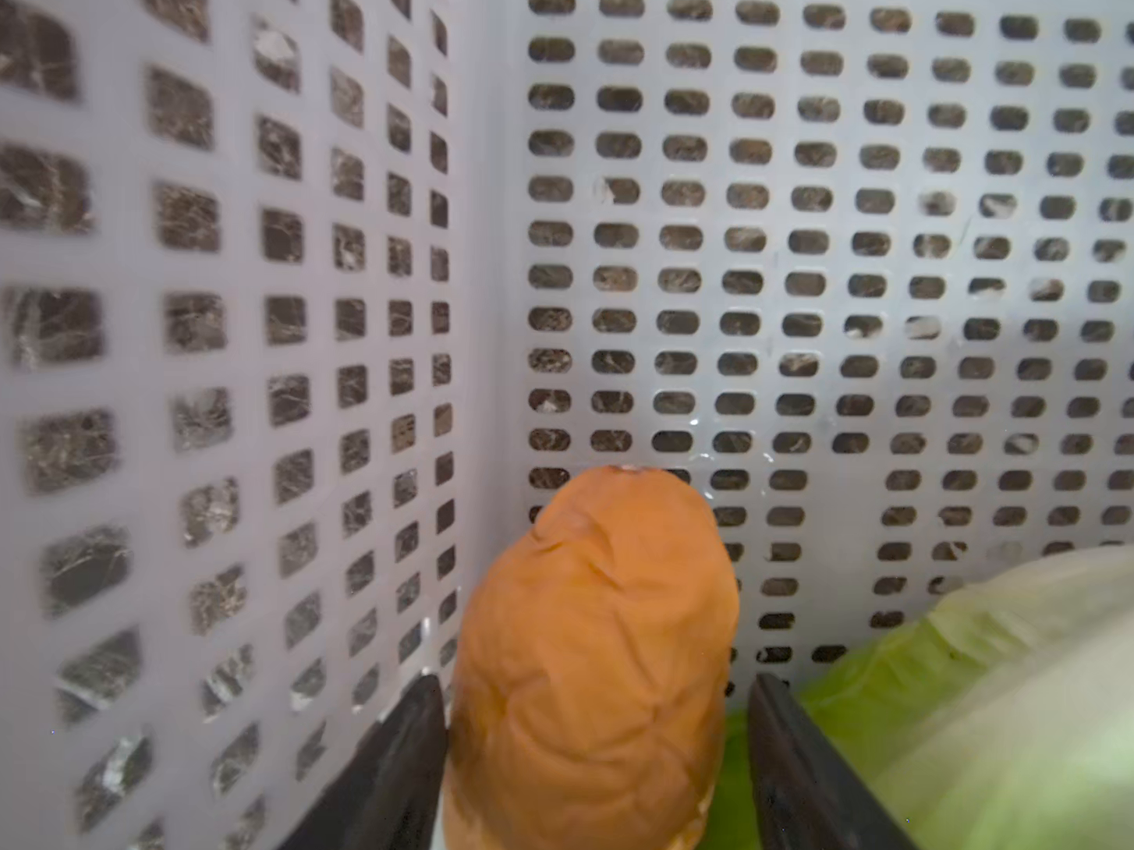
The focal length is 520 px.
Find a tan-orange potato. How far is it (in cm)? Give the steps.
Pixel: (594, 625)
Endpoints: (454, 661), (727, 686)
Size in pixels = sqrt((727 - 454)^2 + (686 - 661)^2) = 274 px
True size ≈ 4.7 cm
Distance = focal length * true size / size in pixels = 520 * 4.7 / 274 = 8.9 cm
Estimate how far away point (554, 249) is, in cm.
12.7
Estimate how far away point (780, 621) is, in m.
0.149
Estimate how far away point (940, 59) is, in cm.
12.3
